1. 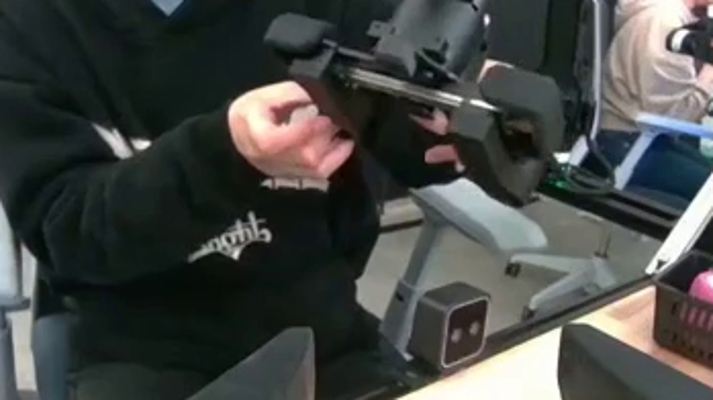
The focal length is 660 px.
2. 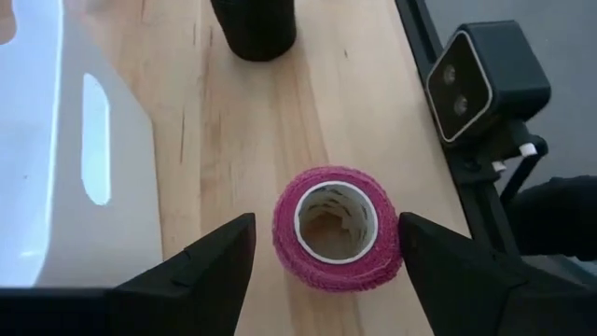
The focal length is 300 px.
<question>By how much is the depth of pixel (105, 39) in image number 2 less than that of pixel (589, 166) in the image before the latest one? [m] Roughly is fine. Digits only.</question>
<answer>0.69</answer>
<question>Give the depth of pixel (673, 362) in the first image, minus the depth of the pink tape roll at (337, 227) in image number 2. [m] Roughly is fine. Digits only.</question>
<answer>0.33</answer>
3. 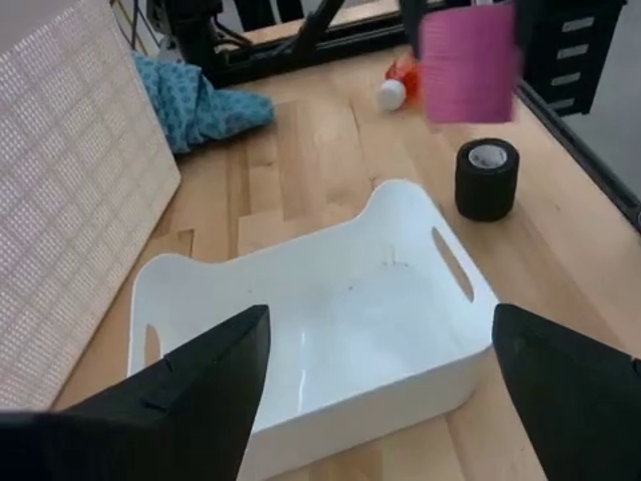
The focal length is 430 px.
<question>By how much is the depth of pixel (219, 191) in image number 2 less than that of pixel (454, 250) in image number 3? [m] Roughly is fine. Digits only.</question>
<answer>0.08</answer>
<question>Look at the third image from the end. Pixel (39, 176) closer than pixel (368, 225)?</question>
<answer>Yes.</answer>
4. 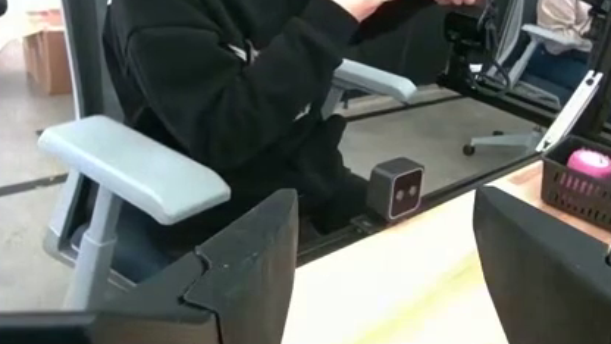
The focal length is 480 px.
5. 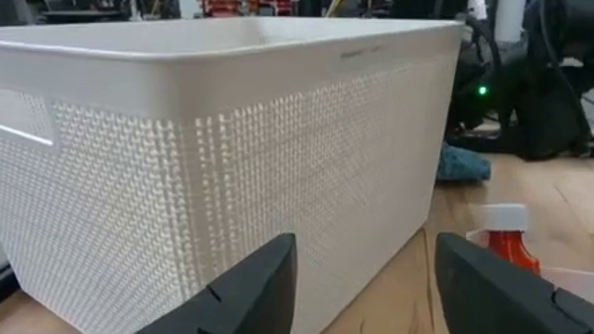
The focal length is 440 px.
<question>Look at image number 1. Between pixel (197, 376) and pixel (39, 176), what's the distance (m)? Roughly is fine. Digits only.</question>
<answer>0.21</answer>
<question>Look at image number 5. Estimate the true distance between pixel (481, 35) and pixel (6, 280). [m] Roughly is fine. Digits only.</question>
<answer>0.54</answer>
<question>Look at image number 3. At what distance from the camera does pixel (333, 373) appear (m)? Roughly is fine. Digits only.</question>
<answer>0.29</answer>
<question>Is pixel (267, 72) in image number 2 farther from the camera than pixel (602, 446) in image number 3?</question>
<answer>Yes.</answer>
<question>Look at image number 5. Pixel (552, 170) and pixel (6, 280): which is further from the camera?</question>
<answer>pixel (552, 170)</answer>
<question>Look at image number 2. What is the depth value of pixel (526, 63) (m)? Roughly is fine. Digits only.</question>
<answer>0.12</answer>
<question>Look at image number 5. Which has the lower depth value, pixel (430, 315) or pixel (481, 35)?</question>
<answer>pixel (430, 315)</answer>
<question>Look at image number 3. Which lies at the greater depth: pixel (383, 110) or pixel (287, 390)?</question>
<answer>pixel (383, 110)</answer>
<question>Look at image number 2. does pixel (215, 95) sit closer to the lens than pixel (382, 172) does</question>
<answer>No.</answer>
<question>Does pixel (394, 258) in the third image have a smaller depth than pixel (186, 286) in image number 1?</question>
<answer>Yes.</answer>
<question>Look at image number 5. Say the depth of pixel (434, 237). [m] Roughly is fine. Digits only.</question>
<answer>0.46</answer>
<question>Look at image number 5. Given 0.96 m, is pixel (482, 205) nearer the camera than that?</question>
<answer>Yes.</answer>
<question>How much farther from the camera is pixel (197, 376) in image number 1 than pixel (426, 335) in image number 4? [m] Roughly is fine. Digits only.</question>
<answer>0.25</answer>
